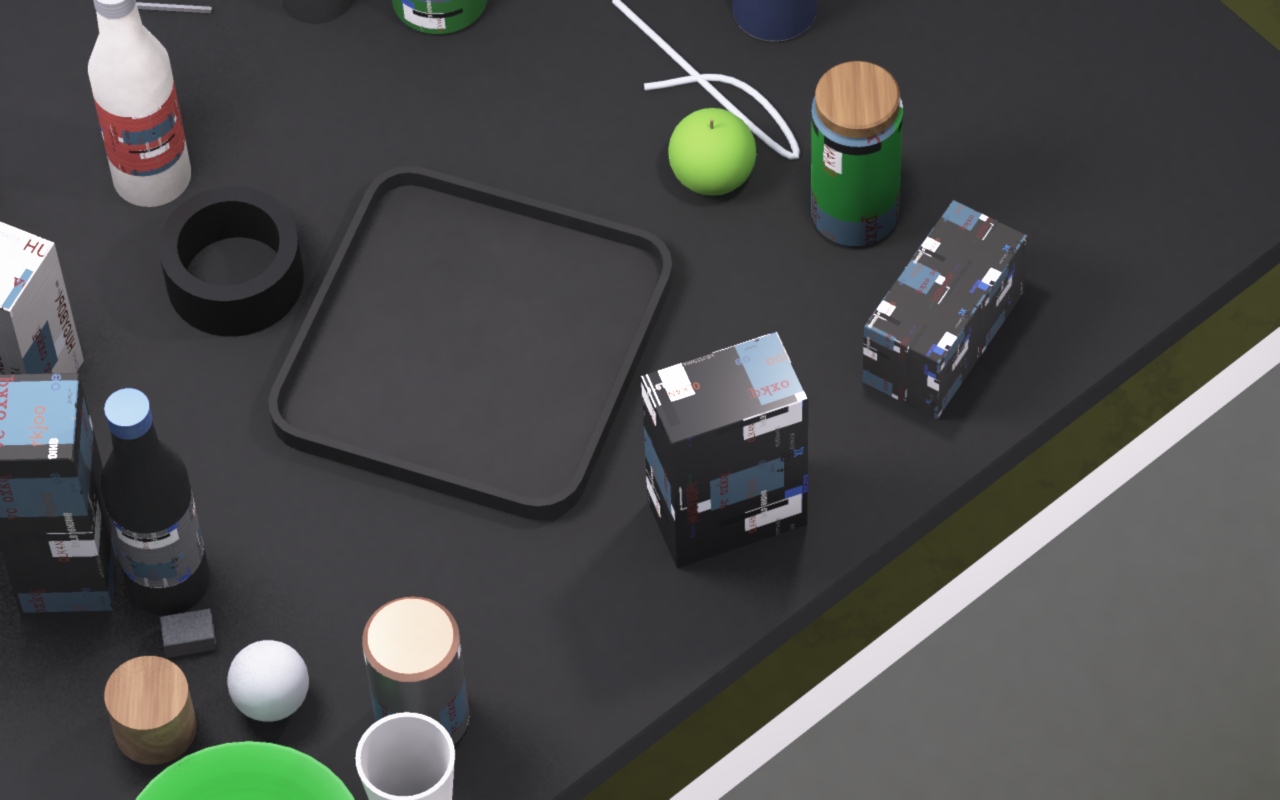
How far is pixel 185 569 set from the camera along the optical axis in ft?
10.051

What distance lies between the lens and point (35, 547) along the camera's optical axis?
3031 mm

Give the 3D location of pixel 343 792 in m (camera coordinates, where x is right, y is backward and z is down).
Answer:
(-0.204, -3.001, 0.270)

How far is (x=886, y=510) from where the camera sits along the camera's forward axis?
3.134m

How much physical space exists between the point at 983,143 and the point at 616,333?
12.81 inches

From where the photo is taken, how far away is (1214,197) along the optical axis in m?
3.272

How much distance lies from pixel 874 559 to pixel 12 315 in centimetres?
63.6

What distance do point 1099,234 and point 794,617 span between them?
1.311 ft

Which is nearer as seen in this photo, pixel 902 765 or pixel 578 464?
pixel 902 765

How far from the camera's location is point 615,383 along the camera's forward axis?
317.5 cm

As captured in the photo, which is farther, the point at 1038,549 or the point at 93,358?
the point at 93,358

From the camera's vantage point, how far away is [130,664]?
302.4 cm

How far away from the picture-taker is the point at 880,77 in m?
3.151

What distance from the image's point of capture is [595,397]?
10.463 ft

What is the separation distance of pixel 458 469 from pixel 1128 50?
62.8cm

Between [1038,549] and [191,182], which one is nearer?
[1038,549]

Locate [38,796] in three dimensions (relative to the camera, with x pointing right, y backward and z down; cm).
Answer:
(-41.8, -303.0, 27.6)
